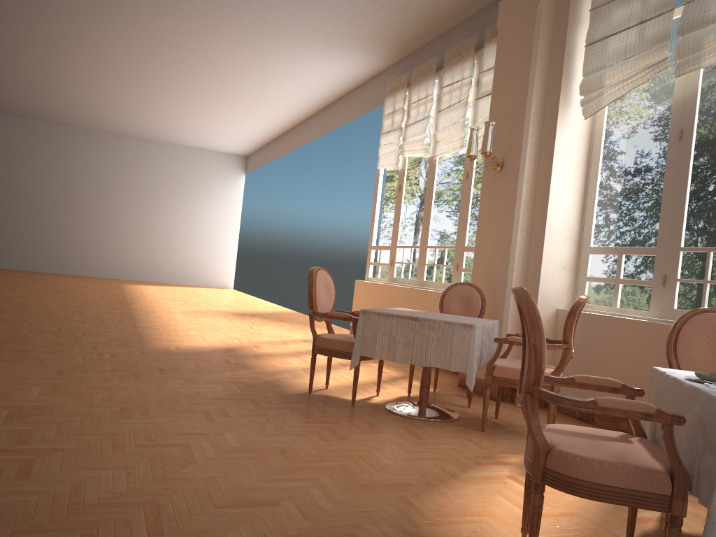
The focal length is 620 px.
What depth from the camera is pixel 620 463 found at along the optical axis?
6.15 ft

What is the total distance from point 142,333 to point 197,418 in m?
3.61

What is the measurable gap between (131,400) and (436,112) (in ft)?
17.0

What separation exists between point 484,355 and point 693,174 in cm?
183

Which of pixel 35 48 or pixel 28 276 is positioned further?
pixel 28 276

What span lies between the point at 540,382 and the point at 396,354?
2.02 metres

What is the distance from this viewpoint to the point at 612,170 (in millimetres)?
4767

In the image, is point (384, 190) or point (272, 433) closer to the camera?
point (272, 433)

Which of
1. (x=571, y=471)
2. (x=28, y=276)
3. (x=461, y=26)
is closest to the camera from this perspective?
(x=571, y=471)

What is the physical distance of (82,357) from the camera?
4971 millimetres

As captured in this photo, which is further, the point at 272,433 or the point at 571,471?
the point at 272,433

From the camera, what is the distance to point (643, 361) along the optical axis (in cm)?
412

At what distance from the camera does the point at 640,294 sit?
4404 mm

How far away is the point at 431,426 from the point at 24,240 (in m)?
15.7

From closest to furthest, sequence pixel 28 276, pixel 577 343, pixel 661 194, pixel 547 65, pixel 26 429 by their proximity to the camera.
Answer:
1. pixel 26 429
2. pixel 661 194
3. pixel 577 343
4. pixel 547 65
5. pixel 28 276

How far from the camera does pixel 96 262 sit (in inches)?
674

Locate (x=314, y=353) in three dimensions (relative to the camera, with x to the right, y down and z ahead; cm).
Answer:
(-31, 56, 450)

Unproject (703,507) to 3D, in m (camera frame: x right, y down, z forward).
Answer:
(1.61, 1.08, 2.90)

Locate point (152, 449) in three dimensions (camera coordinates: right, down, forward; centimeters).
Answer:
(-95, 80, 287)

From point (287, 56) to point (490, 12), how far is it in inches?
139

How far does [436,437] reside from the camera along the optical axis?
12.0 ft

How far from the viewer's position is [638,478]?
6.07ft

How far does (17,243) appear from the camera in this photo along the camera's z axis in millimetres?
16372
